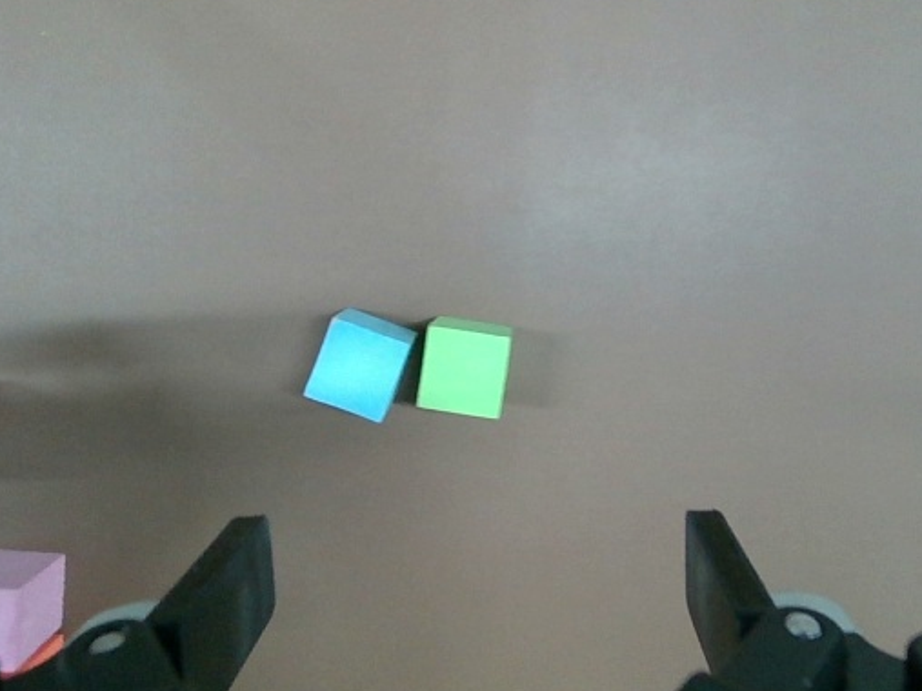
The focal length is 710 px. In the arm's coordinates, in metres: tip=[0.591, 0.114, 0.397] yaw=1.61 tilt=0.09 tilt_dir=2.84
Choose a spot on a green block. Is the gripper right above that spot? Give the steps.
Green block: pixel (470, 353)
Where the gripper would land: (495, 329)
Offset right in the picture: about -0.018 m
Offset up in the picture: about -0.014 m
Picture right, in the arm's axes = (cos(yaw), sin(yaw)) = (cos(1.61), sin(1.61)) = (-0.039, 0.999)
Picture up, in the arm's axes = (-sin(yaw), cos(yaw)) = (-0.999, -0.039)
Move = offset right * picture right + offset up * picture up = -0.018 * (-0.039, 0.999) + (-0.014) * (-0.999, -0.039) = (0.015, -0.017) m
Target = tip + move = (0.591, 0.114) + (0.015, -0.017) = (0.606, 0.097) m
Length of the move = sqrt(0.015^2 + (-0.017)^2) = 0.023 m
Lined up (within 0.02 m)? 0.023 >= 0.02, so no
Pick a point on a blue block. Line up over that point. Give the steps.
Blue block: pixel (360, 364)
Where the gripper would land: (495, 329)
Offset right in the picture: about -0.096 m
Offset up in the picture: about -0.020 m
Picture right, in the arm's axes = (cos(yaw), sin(yaw)) = (cos(1.61), sin(1.61)) = (-0.039, 0.999)
Picture up, in the arm's axes = (-sin(yaw), cos(yaw)) = (-0.999, -0.039)
Move = offset right * picture right + offset up * picture up = -0.096 * (-0.039, 0.999) + (-0.020) * (-0.999, -0.039) = (0.024, -0.095) m
Target = tip + move = (0.591, 0.114) + (0.024, -0.095) = (0.615, 0.019) m
Length of the move = sqrt(0.024^2 + (-0.095)^2) = 0.098 m
Lined up already (within 0.02 m)? 0.098 >= 0.02, so no
